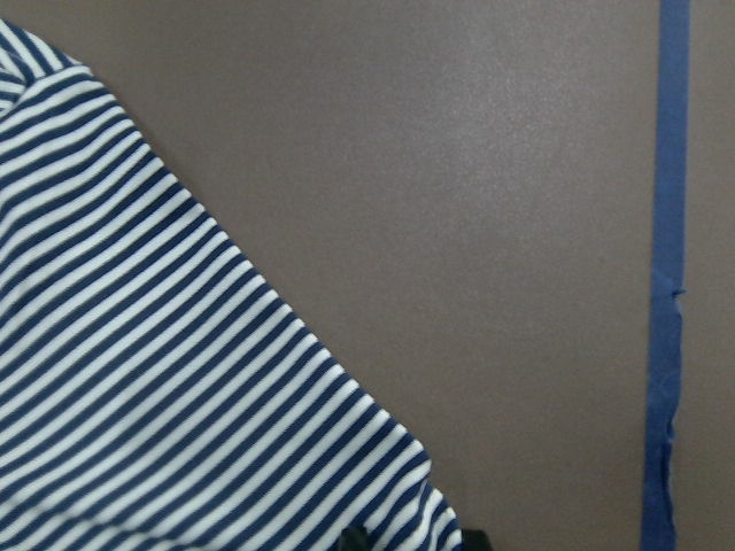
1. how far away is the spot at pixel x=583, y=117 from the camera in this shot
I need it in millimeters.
approx. 177 mm
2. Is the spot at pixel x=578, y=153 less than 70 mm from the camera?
no
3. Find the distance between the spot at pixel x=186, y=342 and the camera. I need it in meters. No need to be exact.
approx. 0.16 m
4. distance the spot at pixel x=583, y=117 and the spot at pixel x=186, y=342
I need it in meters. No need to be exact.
approx. 0.15 m
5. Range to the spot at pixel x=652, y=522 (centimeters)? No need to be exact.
approx. 15 cm
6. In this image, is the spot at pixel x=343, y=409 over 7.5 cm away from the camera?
yes
